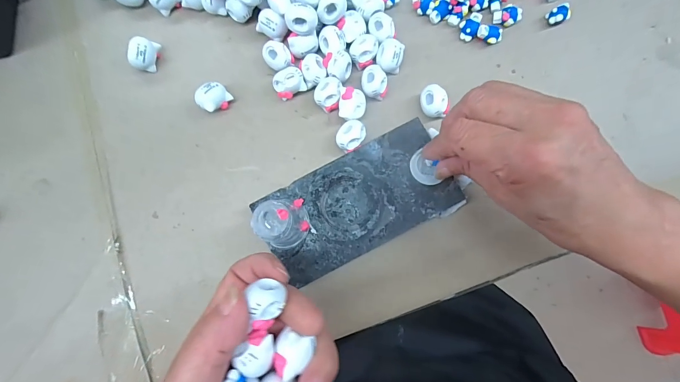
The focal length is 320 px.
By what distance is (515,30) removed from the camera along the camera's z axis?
0.919 ft

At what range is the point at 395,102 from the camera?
27.8 cm

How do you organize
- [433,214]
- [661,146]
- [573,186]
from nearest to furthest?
1. [573,186]
2. [433,214]
3. [661,146]

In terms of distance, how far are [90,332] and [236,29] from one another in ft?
0.908

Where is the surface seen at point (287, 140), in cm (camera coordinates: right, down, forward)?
(-4.5, -4.3, 27.2)

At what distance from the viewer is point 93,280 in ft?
0.829

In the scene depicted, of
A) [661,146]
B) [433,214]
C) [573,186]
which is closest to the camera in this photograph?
[573,186]

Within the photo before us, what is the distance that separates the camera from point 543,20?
28.3cm

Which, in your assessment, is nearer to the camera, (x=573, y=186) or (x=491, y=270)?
(x=573, y=186)

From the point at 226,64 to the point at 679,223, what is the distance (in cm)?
33.1

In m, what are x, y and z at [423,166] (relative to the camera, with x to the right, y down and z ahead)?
(0.063, -0.019, 0.243)

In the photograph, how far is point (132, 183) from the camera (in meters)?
0.264

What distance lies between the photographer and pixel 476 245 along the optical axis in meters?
0.258

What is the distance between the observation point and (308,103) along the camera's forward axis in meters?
0.278

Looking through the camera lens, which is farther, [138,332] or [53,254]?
[53,254]

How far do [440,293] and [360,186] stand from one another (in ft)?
0.354

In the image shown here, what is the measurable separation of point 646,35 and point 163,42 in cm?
42.6

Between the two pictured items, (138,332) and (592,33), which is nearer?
(138,332)

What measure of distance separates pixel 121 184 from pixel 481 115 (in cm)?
27.6

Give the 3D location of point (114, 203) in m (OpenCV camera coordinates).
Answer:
(-0.184, 0.010, 0.263)

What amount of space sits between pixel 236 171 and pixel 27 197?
0.181m

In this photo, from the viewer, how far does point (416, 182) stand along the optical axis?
0.243m

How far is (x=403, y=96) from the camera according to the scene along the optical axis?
0.279 meters
